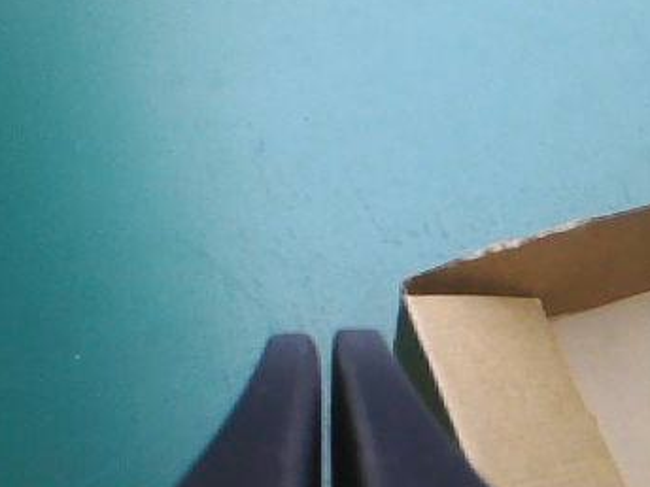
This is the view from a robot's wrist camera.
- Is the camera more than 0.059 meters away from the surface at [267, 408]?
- yes
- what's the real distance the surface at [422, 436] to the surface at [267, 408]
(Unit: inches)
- 0.6 inches
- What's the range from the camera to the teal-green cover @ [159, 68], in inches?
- 23.0 inches
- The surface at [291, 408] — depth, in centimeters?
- 9.7 centimeters
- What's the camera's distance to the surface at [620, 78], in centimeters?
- 58.5 centimeters
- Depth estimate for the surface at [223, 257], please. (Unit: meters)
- 0.532 meters
